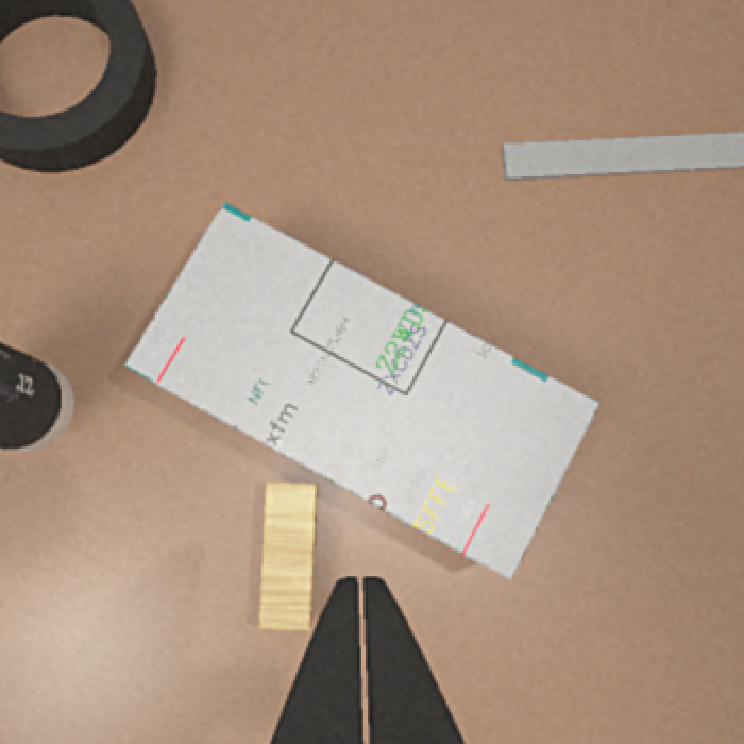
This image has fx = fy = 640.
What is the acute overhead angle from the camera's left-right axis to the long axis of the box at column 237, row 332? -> 28 degrees.
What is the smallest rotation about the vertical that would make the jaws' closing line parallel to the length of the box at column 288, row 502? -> 87 degrees.
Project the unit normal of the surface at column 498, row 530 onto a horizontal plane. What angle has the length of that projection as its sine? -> 0 degrees.
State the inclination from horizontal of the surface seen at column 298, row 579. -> 1 degree.
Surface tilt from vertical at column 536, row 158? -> 90 degrees.
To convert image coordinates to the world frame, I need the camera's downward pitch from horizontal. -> 79 degrees.
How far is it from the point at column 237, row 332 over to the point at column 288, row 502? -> 3.3 in.
